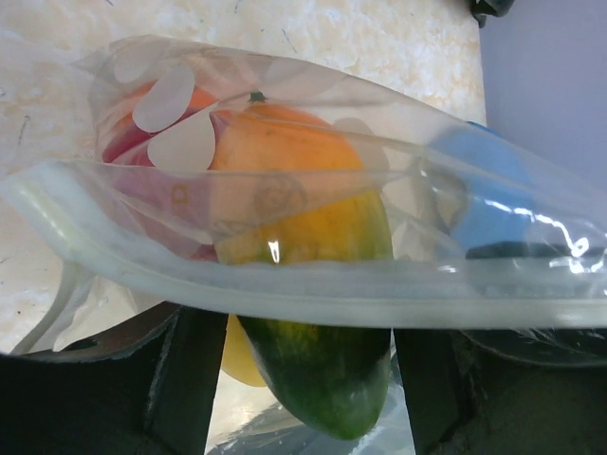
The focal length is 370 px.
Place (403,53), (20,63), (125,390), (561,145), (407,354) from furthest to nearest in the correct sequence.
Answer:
(561,145)
(403,53)
(20,63)
(407,354)
(125,390)

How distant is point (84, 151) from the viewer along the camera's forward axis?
0.805 feet

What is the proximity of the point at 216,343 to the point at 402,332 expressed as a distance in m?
0.063

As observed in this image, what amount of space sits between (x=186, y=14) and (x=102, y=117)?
0.106m

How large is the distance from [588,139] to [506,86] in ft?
0.470

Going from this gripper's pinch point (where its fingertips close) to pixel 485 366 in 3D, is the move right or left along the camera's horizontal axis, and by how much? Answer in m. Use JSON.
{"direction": "right", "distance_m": 0.031}

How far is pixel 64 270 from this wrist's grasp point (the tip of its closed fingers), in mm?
187

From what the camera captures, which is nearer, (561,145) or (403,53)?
(403,53)

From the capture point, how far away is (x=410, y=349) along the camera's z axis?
115 millimetres

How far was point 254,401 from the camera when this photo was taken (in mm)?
347

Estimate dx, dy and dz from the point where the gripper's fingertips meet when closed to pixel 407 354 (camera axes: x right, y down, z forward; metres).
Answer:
(0.031, 0.021, -0.031)

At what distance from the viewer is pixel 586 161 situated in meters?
0.541

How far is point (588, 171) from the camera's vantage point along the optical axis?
54.3 centimetres

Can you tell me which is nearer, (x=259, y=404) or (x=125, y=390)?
(x=125, y=390)

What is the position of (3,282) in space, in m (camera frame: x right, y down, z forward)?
(-0.186, 0.033, 0.223)

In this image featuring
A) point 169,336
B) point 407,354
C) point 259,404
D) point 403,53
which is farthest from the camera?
point 403,53

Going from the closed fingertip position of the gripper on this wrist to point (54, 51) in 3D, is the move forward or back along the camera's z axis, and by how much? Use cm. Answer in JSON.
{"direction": "forward", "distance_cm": 8.2}

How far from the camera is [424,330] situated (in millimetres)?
101

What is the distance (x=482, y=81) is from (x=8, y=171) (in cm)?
60.5

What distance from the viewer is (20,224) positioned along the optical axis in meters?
0.227

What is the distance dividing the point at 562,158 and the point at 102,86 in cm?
61.5

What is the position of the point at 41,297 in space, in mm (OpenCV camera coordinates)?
(-172, 45, 236)

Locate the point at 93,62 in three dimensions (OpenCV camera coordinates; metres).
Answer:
(-0.143, -0.111, 0.244)

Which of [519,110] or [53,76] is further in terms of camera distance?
[519,110]

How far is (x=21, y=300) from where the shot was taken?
0.753ft

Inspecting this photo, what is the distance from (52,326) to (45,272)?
3.6 centimetres

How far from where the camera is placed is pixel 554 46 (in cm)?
52.7
